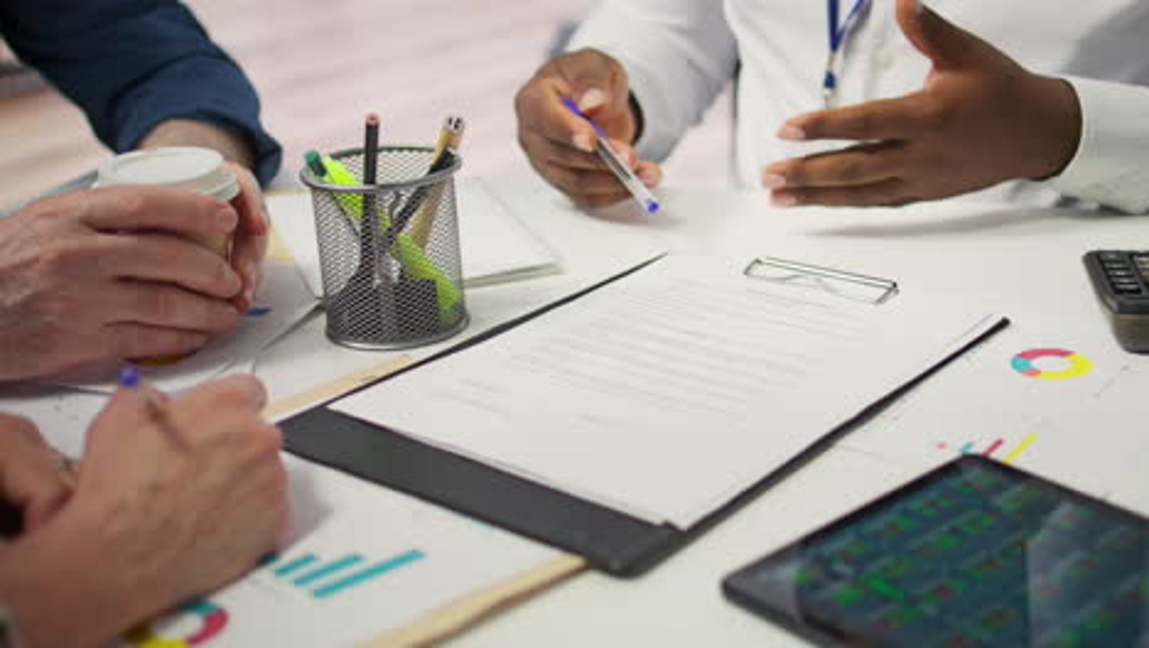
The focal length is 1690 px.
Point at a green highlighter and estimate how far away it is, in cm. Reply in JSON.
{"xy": [401, 241], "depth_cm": 91.0}
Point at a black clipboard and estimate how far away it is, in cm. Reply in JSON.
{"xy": [521, 494], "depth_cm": 76.5}
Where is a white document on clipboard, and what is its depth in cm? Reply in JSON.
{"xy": [671, 384], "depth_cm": 84.9}
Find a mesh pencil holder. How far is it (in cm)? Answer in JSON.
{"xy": [389, 249], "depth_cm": 90.6}
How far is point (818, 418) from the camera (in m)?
0.815
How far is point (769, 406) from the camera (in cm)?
82.6
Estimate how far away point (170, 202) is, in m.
0.875
